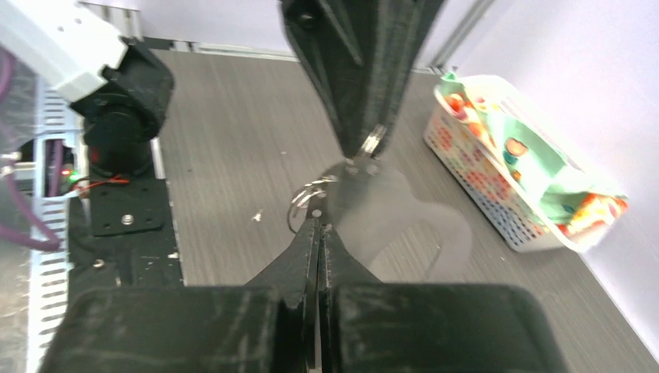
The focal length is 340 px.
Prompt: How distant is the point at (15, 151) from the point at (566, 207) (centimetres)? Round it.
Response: 77 centimetres

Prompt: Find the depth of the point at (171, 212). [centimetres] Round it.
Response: 39 centimetres

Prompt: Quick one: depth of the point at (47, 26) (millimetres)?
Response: 250 millimetres

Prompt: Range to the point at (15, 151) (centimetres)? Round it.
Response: 36 centimetres

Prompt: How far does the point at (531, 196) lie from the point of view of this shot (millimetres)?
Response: 511 millimetres

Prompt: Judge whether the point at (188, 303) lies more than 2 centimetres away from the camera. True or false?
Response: True

